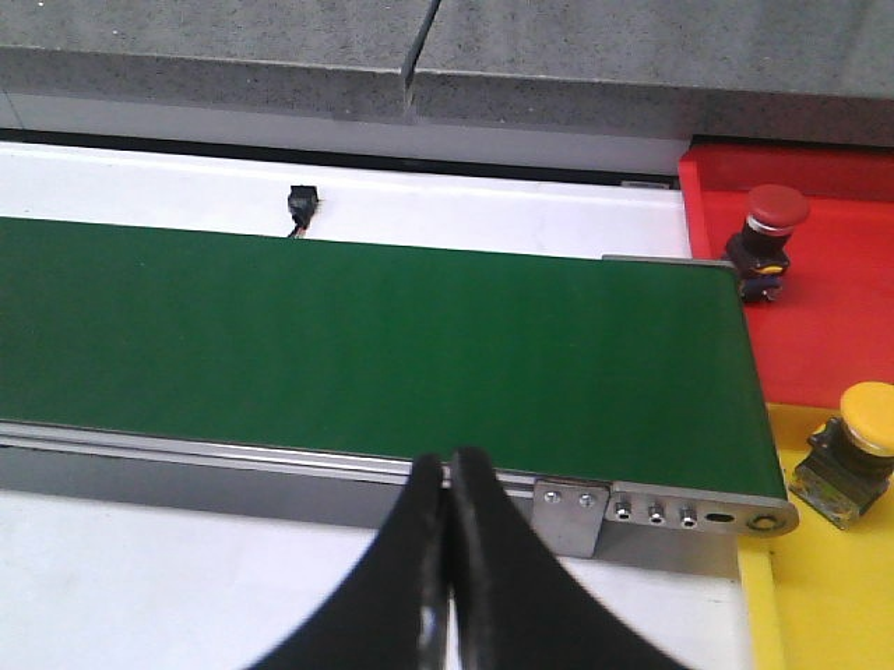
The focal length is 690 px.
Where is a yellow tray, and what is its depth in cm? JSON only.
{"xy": [817, 582], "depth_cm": 34.3}
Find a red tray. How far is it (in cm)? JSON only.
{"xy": [824, 338], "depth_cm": 45.1}
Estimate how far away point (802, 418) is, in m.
0.382
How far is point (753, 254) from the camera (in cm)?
44.7
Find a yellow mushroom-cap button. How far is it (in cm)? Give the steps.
Position in the image: (868, 404)
Edge pixels: (867, 383), (867, 451)
Size in the image = 451 - 383 = 68 px
True size ~ 3.4 cm
Distance = focal length * true size / size in the image = 690 * 3.4 / 68 = 34.5 cm
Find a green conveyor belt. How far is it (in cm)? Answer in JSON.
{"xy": [579, 369], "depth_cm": 35.2}
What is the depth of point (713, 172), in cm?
54.7
